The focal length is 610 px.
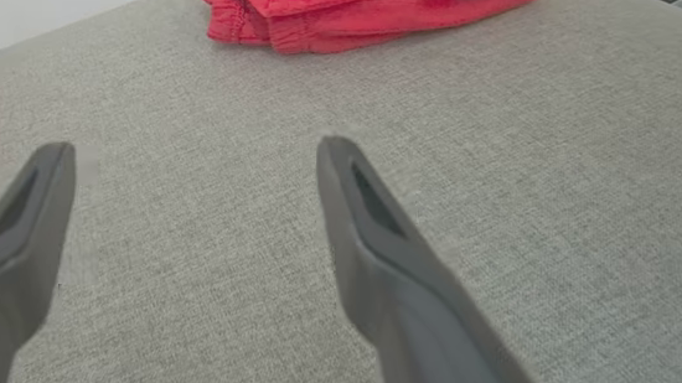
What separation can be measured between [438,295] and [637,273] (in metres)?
0.143

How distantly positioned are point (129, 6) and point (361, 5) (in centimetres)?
21.2

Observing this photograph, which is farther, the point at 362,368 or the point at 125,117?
the point at 125,117

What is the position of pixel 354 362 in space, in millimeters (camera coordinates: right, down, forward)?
(3, 49, 184)

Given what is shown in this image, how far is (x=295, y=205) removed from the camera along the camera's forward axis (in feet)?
0.749

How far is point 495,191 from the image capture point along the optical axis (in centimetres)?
22.8

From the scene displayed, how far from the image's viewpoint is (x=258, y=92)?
0.941ft

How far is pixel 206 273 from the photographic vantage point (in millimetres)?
208

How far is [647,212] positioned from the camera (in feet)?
0.716

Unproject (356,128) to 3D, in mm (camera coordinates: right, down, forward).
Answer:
(6, -27, 259)

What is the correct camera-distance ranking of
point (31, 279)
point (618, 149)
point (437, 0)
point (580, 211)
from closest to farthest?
point (31, 279)
point (580, 211)
point (618, 149)
point (437, 0)

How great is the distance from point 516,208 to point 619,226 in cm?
3.1

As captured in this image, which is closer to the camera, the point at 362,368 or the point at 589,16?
the point at 362,368

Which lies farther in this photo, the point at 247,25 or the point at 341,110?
the point at 247,25

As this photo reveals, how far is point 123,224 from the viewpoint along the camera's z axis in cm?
22.7

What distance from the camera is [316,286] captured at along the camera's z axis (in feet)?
0.662

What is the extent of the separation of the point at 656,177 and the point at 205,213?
0.158 metres

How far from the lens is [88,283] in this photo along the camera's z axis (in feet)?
0.680

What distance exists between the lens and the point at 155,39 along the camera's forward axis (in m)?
0.351

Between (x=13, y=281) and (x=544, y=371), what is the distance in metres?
0.148

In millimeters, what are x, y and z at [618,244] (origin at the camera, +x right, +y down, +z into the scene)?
(84, 16, 209)

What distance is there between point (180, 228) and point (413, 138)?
99mm

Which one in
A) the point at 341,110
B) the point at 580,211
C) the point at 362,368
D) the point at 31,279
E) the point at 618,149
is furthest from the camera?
the point at 341,110
